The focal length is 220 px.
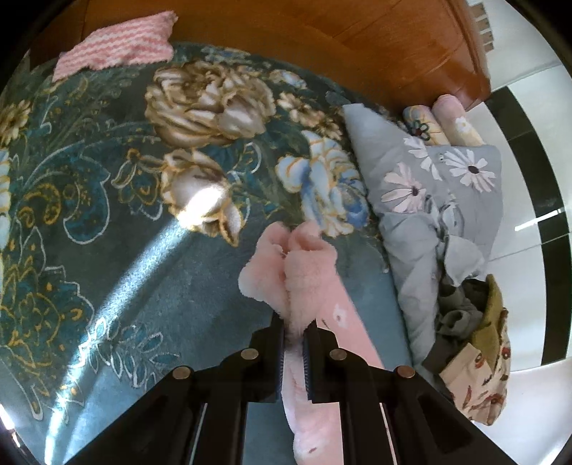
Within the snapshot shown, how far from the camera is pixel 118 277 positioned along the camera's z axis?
0.156m

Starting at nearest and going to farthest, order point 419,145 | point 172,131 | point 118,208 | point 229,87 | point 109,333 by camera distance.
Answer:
point 109,333, point 118,208, point 172,131, point 229,87, point 419,145

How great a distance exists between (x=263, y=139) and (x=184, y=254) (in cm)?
19.4

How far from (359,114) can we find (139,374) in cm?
52.4

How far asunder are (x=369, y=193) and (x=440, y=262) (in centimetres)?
20.8

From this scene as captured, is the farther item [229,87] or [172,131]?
[229,87]

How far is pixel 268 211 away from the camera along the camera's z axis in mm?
266

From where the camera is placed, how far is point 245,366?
6.5cm

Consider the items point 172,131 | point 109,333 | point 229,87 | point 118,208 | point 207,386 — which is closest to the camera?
point 207,386

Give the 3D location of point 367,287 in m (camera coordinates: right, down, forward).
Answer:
(0.127, 0.086, 0.323)

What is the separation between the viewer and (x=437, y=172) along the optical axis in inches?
19.50

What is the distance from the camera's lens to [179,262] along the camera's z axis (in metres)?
0.194

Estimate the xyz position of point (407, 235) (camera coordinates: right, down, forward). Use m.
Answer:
(0.211, 0.004, 0.344)

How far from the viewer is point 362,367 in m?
0.062

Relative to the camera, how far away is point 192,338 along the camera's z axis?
0.177 metres

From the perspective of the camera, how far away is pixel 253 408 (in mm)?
180

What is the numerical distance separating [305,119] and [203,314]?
1.161 ft

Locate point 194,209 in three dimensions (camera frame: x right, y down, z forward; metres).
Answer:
(-0.095, -0.025, 0.218)

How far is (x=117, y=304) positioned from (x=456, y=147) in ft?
2.905

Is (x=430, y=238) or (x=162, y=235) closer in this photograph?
(x=162, y=235)

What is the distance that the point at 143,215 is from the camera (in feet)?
0.607

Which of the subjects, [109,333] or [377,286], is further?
[377,286]

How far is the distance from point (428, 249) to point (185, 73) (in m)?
0.518
